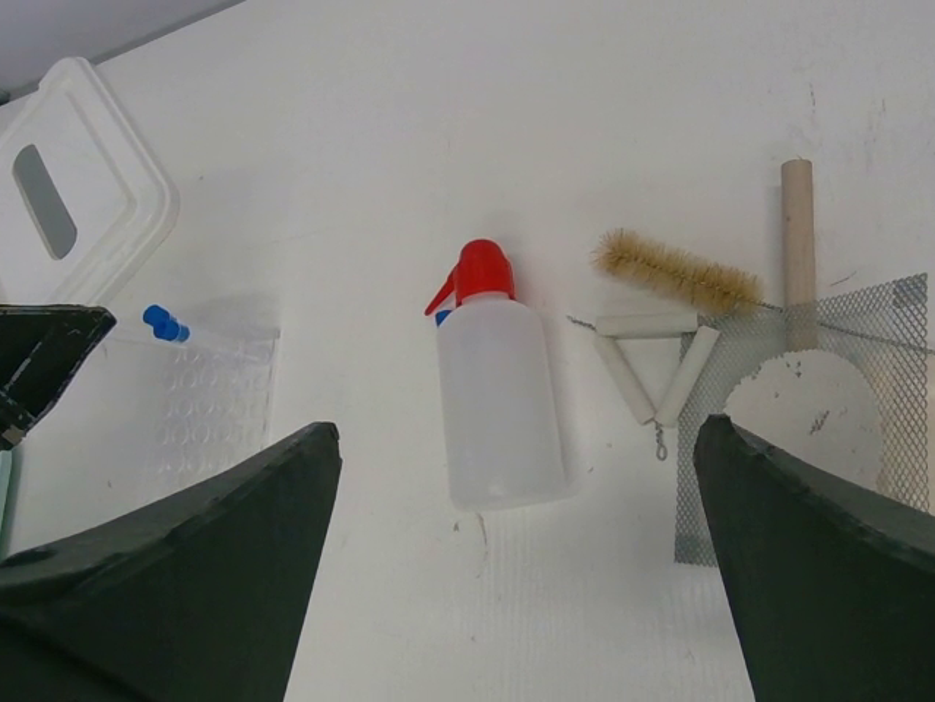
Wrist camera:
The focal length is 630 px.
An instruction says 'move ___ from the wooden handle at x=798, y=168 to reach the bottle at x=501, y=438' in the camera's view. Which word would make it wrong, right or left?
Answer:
right
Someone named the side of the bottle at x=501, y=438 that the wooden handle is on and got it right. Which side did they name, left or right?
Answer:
right
